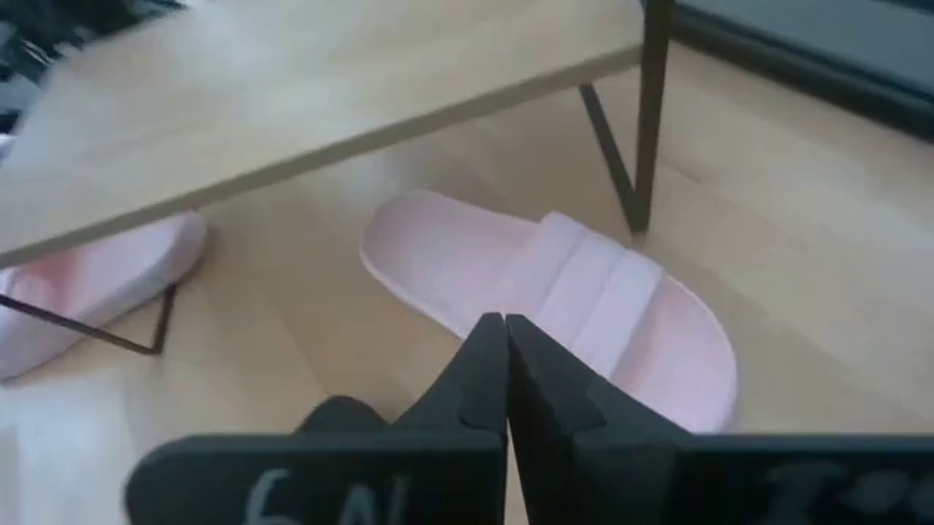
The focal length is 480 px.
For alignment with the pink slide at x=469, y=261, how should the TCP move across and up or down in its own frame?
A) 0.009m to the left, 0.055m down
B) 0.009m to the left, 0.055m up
A
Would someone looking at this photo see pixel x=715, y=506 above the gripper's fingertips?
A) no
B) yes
A
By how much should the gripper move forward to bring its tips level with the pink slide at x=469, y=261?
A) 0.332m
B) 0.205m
B
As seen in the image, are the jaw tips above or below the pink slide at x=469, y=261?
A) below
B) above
A
